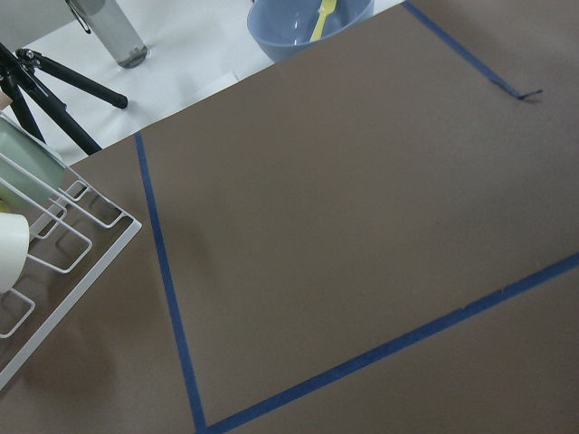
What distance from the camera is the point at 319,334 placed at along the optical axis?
1.139ft

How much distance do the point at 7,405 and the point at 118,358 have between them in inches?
4.98

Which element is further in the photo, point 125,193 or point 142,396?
point 125,193

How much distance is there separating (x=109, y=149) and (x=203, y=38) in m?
0.36

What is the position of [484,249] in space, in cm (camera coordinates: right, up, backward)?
(15.6, -2.4, -33.7)

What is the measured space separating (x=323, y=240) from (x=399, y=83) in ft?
0.60

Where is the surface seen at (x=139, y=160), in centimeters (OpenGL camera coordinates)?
(-17.6, 6.9, -49.3)

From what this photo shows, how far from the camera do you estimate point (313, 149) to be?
42.8 centimetres

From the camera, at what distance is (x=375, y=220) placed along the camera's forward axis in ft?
1.23

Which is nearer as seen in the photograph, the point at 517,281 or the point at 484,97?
the point at 517,281

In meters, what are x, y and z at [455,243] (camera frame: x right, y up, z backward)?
(0.136, -0.020, -0.346)

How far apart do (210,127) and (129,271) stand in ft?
0.60

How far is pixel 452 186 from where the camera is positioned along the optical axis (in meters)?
0.37

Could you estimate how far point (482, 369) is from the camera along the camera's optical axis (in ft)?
0.99

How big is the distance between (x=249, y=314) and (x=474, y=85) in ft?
0.99

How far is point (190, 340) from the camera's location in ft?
1.24

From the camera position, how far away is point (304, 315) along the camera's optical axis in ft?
1.18

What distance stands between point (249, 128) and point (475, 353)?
0.31 metres

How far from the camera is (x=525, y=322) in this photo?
30.7cm

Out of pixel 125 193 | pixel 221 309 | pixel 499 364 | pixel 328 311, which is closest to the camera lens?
pixel 499 364

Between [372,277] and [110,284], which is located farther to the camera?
[110,284]

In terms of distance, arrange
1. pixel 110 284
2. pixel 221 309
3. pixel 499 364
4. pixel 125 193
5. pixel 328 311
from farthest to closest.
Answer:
pixel 125 193 → pixel 110 284 → pixel 221 309 → pixel 328 311 → pixel 499 364

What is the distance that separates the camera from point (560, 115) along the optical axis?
366mm
